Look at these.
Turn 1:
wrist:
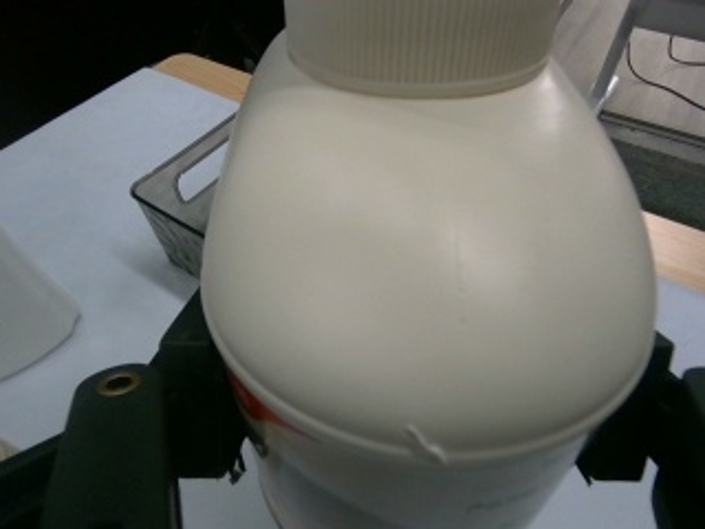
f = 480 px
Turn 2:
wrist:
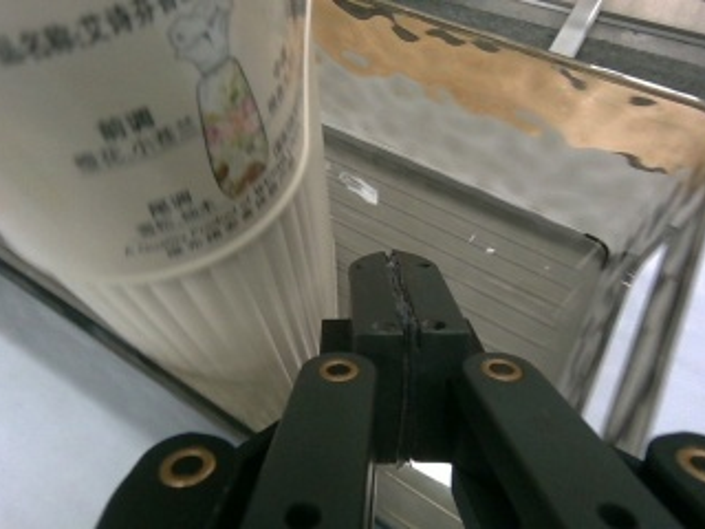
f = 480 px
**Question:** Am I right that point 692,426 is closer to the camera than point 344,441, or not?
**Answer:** No

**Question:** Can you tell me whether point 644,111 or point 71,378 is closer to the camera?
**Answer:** Point 644,111

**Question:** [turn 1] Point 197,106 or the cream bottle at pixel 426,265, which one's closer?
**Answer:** The cream bottle at pixel 426,265

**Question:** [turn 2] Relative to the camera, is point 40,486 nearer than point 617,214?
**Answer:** Yes

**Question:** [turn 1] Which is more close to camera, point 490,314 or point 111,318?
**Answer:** Point 490,314

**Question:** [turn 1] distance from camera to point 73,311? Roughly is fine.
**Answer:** 352 mm

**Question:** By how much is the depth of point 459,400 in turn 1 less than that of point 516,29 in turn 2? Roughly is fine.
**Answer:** 1255 mm

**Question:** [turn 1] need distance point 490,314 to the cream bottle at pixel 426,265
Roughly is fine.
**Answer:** 9 mm

